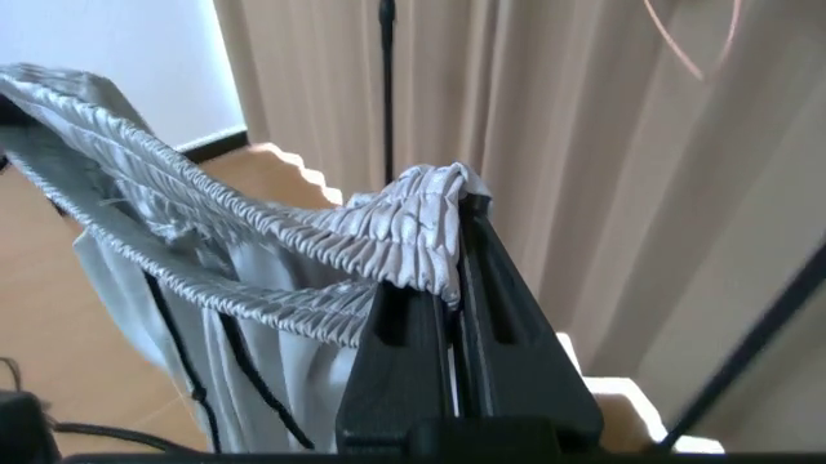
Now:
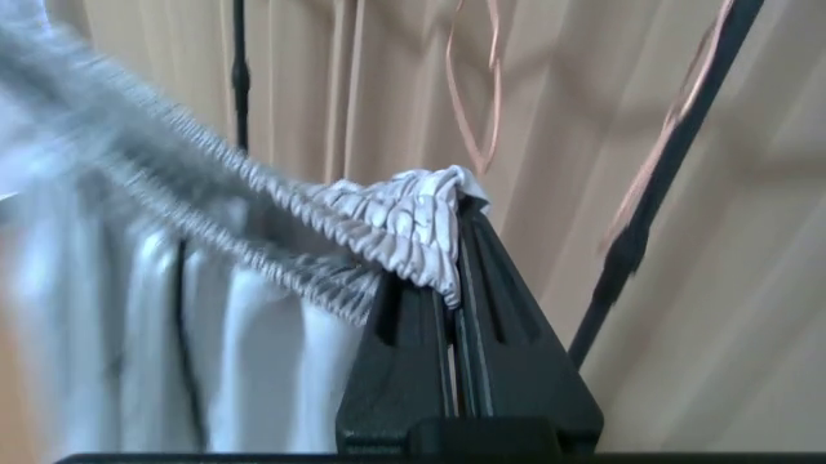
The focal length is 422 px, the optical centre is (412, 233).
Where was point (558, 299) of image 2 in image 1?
[743, 241]
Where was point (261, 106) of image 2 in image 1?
[400, 41]
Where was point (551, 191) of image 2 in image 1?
[751, 112]
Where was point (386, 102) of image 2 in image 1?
[541, 21]
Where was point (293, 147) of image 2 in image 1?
[433, 82]
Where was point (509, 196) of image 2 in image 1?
[690, 121]
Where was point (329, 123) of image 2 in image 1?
[474, 52]
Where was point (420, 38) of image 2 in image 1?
out of view
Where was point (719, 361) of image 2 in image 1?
out of view
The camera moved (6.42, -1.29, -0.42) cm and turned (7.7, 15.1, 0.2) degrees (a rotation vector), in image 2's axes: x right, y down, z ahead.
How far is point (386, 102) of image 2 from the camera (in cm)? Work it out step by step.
In image 1: (541, 21)
Lens distortion: small
Corrected for the turn = (541, 21) rotated by (-7.7, -15.1, -0.2) degrees = (422, 95)
Shift in x = 422 - 386 = 36 px
Pixels from centre = 422 - 412 = 10 px
Depth = (focal length * move right - pixels from centre * move ahead) / shift = (422 * 6.42 - 10 * (-0.42)) / 36 = (2709.24 - (-4.2)) / 36 = 2713.44 / 36 = 75.4 cm
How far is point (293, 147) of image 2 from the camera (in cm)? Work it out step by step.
In image 1: (433, 82)
Lens distortion: small
Corrected for the turn = (433, 82) rotated by (-7.7, -15.1, -0.2) degrees = (321, 141)
Shift in x = 321 - 293 = 28 px
Pixels from centre = 321 - 412 = -91 px
Depth = (focal length * move right - pixels from centre * move ahead) / shift = (422 * 6.42 - (-91) * (-0.42)) / 28 = (2709.24 - 38.22) / 28 = 2671.02 / 28 = 95.4 cm
